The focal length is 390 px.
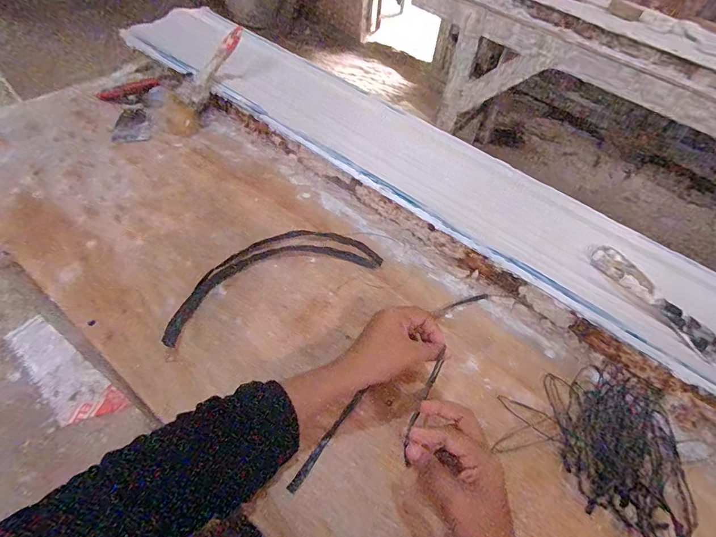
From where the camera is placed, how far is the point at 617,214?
2.089m

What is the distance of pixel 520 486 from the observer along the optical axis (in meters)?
0.402

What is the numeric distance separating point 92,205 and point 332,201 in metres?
0.341

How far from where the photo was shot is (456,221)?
74.1 cm

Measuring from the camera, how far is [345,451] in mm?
402

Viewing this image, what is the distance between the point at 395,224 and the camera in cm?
59.7

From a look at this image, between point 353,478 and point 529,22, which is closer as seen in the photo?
point 353,478

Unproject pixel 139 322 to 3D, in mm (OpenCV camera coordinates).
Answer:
(-258, 64, 464)

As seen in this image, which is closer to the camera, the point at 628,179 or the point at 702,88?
the point at 702,88

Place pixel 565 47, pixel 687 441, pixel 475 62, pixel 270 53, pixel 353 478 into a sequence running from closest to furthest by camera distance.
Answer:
pixel 353 478
pixel 687 441
pixel 270 53
pixel 565 47
pixel 475 62

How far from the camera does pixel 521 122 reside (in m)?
2.191

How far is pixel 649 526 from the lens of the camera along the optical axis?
0.383 metres

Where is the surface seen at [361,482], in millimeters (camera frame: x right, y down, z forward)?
(3, 212, 389)

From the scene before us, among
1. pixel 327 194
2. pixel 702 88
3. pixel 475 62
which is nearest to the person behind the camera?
pixel 327 194

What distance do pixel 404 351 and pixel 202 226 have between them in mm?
342

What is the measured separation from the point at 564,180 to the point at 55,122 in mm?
2267

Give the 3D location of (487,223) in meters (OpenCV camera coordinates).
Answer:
(0.231, -0.079, 0.701)

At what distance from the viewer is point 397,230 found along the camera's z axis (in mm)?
591

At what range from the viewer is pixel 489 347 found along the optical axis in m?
0.494

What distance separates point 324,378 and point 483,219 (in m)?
0.444

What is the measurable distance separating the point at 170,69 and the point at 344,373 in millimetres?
671

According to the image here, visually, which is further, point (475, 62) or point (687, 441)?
point (475, 62)

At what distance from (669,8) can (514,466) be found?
153.5cm
